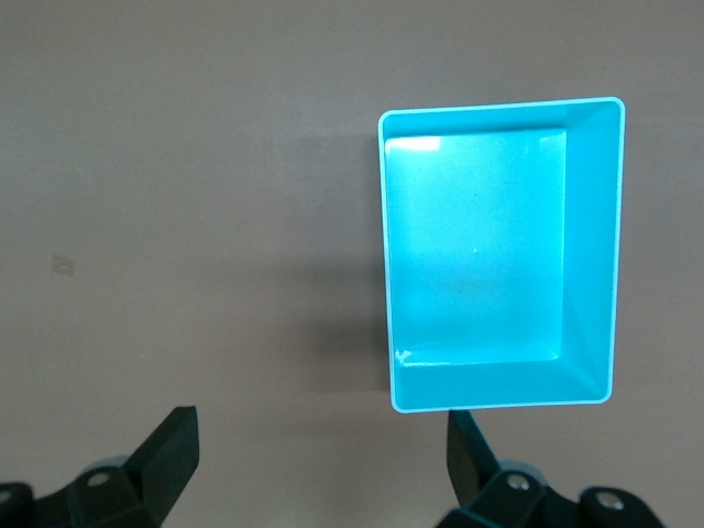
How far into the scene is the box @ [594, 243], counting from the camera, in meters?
0.468 m
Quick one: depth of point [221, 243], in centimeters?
54.1 cm
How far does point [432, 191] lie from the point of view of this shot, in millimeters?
524 mm
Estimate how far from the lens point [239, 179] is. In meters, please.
0.527 m
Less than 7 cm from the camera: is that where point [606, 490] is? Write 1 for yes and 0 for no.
0
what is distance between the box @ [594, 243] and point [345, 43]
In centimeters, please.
36.5 cm
